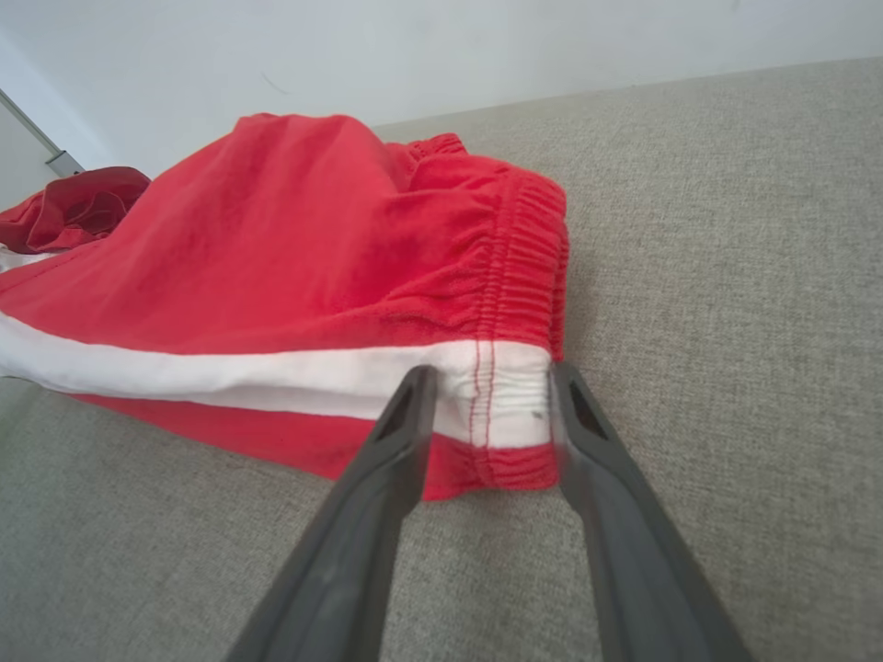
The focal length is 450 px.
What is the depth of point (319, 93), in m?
0.561
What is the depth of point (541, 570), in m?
0.103
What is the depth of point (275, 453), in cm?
14.6
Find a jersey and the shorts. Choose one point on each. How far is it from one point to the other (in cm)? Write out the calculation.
Jersey: pixel (40, 217), depth ≈ 32.0 cm
Shorts: pixel (288, 238), depth ≈ 16.0 cm
Difference in the image plane ≈ 28.0 cm
Depth difference = 32.0 - 16.0 = 16.0 cm
Distance = √(difference in the image plane² + depth difference²) = √(28.0² + 16.0²) = 32.2 cm
